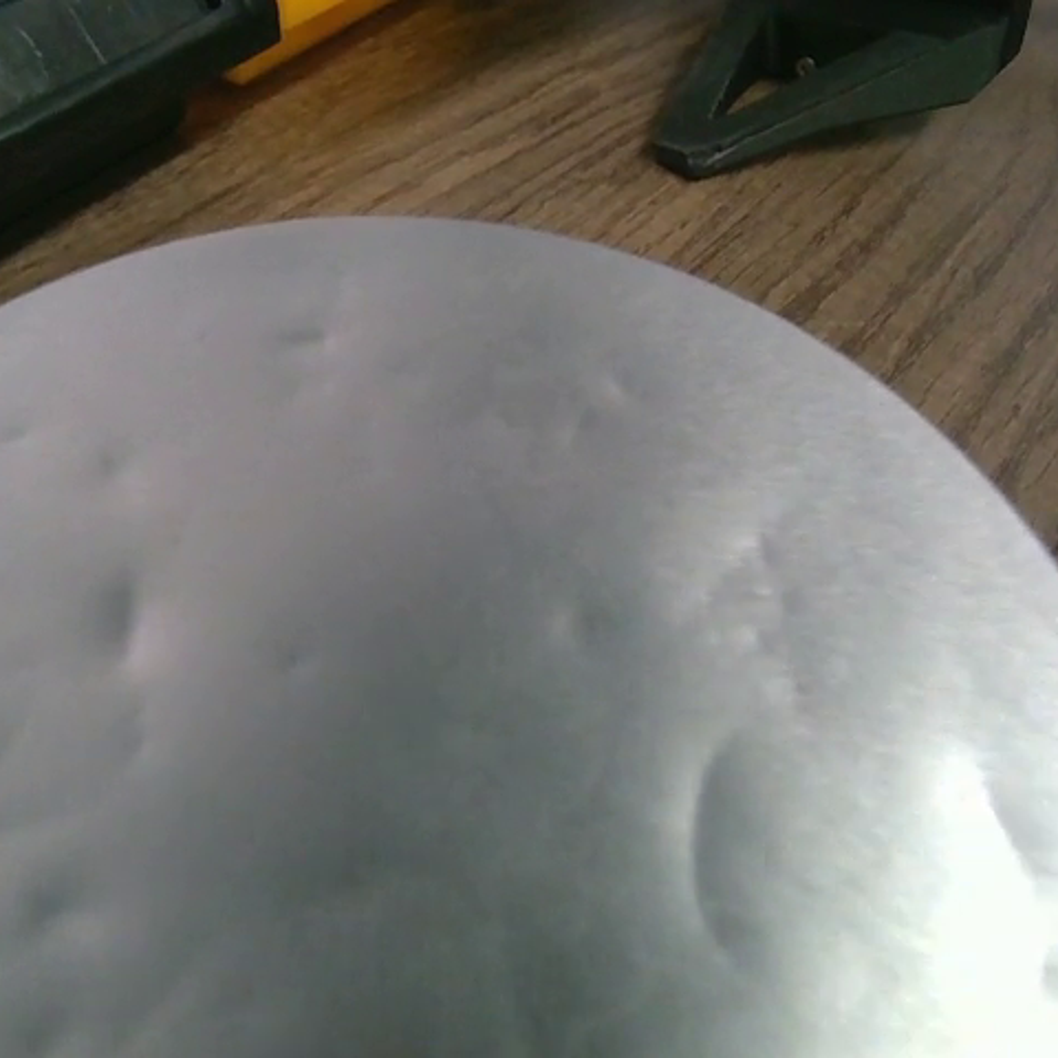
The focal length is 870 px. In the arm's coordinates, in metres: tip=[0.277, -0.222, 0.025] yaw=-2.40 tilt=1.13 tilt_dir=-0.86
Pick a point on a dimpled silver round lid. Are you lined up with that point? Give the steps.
Dimpled silver round lid: pixel (417, 664)
Spot straight below the gripper: (408, 851)
Error right in the image ≈ -0.002 m
Error up in the image ≈ -0.010 m (measured in the arm's xy plane; from this camera angle, the point appears above the landing spot)
Image right, in the arm's axes = (cos(yaw), sin(yaw)) = (cos(-2.40), sin(-2.40)) = (-0.737, -0.675)
Image up, in the arm's axes = (-sin(yaw), cos(yaw)) = (0.675, -0.737)
Move = error right × image right + error up × image up = -0.002 × (-0.737, -0.675) + (-0.010) × (0.675, -0.737) = (-0.005, 0.009) m
New position = tip + move = (0.277, -0.222) + (-0.005, 0.009) = (0.272, -0.213) m
Length of the move = √((-0.005)² + 0.009²) = 0.010 m
Lined up (within 0.02 m)? 0.010 < 0.02, so yes
